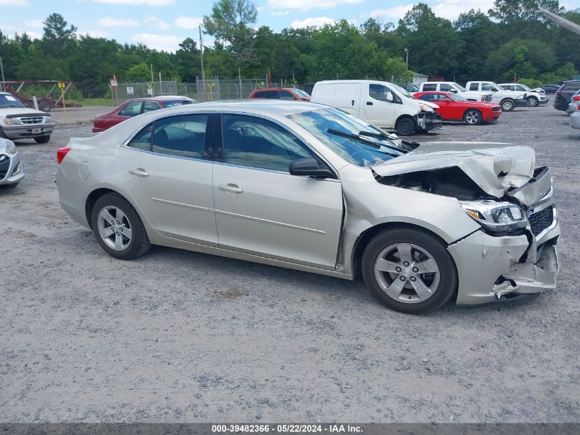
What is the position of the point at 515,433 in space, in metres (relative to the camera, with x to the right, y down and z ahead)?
(1.20, 1.15, 2.67)

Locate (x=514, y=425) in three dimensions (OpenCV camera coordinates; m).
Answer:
(1.22, 1.13, 2.74)

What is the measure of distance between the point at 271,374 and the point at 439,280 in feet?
4.79

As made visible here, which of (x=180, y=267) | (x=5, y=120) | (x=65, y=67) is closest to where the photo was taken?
(x=180, y=267)

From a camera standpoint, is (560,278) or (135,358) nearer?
(135,358)

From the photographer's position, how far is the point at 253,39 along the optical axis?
65.0 m

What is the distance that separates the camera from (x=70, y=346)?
12.1 feet

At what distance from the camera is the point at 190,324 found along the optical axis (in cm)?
396

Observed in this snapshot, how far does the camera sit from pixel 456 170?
4.12 meters

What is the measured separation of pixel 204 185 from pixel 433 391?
2.65 m

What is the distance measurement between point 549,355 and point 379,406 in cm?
132

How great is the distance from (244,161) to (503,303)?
2431 mm

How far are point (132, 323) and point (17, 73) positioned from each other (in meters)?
80.4

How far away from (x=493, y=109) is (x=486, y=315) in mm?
19773

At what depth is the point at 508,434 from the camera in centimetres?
267

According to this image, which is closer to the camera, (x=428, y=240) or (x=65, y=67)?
(x=428, y=240)

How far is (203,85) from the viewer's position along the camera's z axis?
40505 mm

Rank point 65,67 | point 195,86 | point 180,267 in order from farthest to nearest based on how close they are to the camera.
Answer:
point 65,67
point 195,86
point 180,267

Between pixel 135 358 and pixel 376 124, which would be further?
pixel 376 124

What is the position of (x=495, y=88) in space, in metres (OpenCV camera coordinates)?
(12.54, -7.83, 30.73)

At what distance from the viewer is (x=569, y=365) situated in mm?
3262

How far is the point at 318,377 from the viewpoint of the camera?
322 cm

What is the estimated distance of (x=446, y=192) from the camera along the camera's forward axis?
4144 mm
